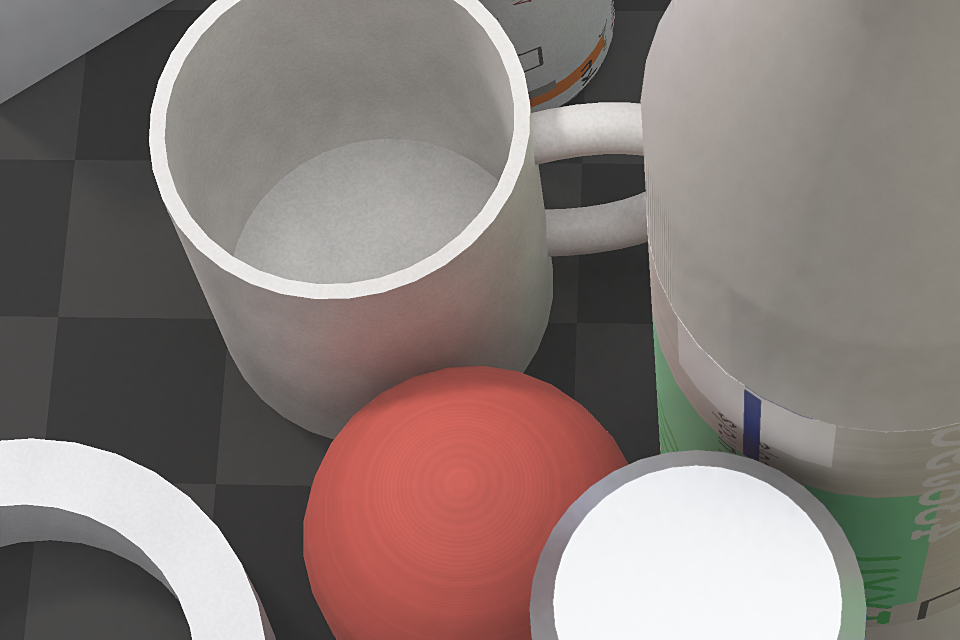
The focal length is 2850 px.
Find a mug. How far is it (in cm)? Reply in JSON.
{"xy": [372, 192], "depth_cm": 62.1}
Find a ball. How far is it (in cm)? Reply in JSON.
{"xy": [447, 504], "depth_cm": 52.7}
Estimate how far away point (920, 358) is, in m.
0.409
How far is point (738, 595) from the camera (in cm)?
44.6
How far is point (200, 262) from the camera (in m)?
0.543
